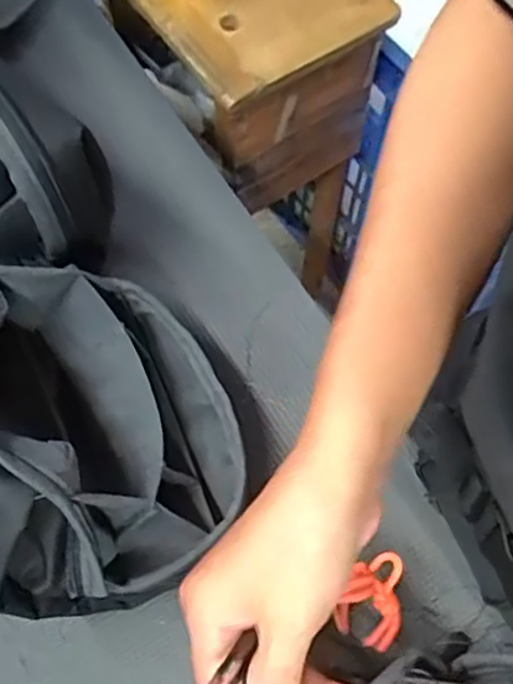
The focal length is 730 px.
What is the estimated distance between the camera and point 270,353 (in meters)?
0.44

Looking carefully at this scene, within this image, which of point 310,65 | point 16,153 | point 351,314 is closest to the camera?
point 351,314

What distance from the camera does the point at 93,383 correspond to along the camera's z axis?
380mm

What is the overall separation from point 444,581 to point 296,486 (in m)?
0.15

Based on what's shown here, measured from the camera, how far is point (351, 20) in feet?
3.05

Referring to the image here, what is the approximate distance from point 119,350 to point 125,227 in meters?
0.14

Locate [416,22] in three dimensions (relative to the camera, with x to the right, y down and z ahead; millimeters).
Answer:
(278, -533, 1415)

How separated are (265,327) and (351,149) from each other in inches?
27.87

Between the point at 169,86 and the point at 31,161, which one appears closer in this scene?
the point at 31,161

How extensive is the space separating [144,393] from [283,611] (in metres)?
0.15

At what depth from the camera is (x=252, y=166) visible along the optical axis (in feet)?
3.29

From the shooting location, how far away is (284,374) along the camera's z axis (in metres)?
0.43

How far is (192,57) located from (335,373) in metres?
0.72

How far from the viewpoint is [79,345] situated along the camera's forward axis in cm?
38.3

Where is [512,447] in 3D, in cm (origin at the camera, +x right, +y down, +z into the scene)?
(9.3, 4.0, 26.3)

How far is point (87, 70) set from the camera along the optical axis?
0.56 meters

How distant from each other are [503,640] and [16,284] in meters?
0.30

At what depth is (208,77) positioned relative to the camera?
900 millimetres

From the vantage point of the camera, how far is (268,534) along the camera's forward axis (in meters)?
0.26

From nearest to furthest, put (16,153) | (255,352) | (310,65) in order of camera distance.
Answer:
(16,153), (255,352), (310,65)

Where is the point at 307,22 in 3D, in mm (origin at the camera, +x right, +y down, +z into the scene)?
(57, -348, 921)

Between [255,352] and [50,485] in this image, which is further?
[255,352]
